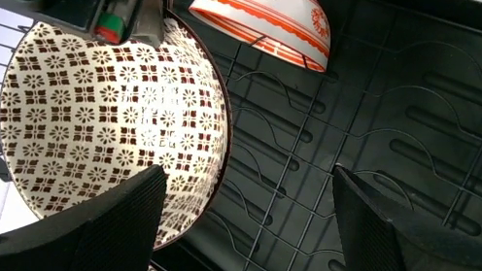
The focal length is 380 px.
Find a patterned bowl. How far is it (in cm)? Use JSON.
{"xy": [92, 112], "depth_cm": 21.0}
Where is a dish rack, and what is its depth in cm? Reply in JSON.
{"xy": [442, 99], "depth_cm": 29.3}
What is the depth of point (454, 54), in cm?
28.9
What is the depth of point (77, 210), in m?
0.098
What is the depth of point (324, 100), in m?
0.345
